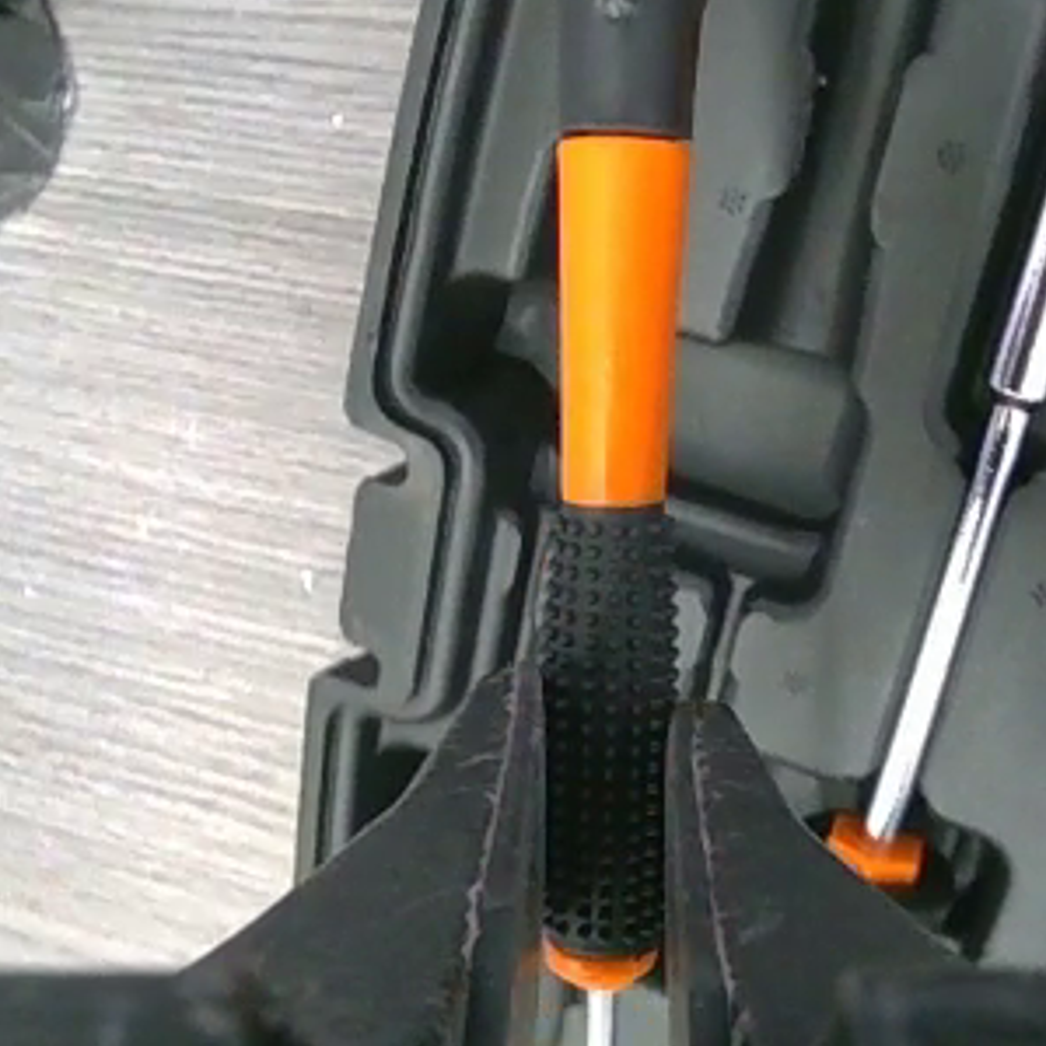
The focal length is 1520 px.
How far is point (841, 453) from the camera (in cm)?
20.1
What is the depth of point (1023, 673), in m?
0.197
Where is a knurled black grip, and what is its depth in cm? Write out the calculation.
Position in the image: (606, 547)
Opposite edges: (606, 512), (606, 956)
Apparent span = 956 − 512 = 444 px
Actual span ≈ 4.0 cm
Distance from the camera = focal length × actual span ÷ apparent span = 1520 × 4.0 ÷ 444 = 13.7 cm
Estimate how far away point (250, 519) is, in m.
0.265
